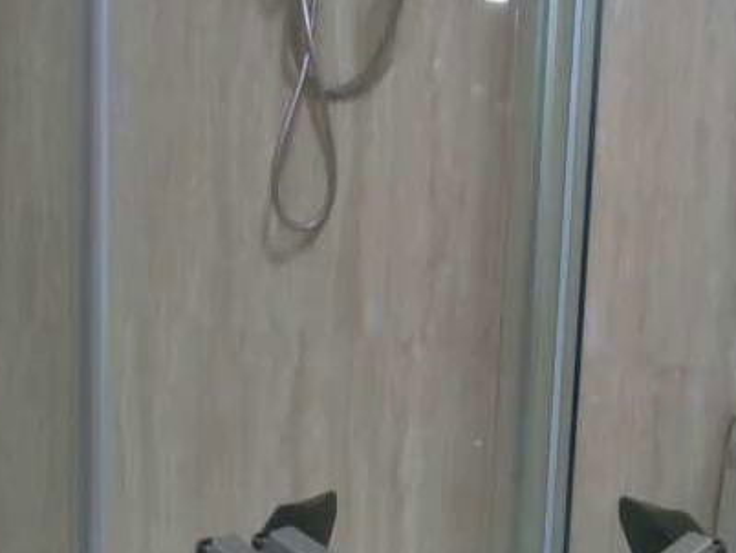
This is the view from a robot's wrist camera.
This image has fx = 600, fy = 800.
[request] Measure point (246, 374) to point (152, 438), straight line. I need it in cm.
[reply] roughly 19.5 cm
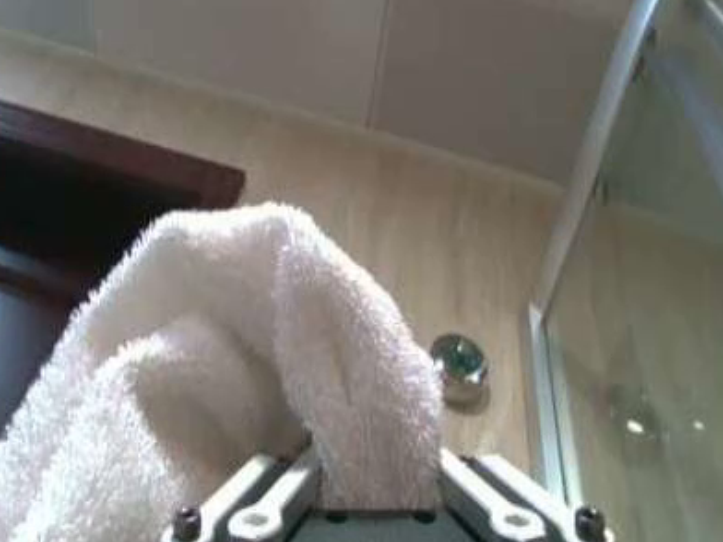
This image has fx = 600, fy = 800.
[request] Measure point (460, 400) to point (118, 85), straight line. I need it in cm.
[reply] roughly 85.9 cm
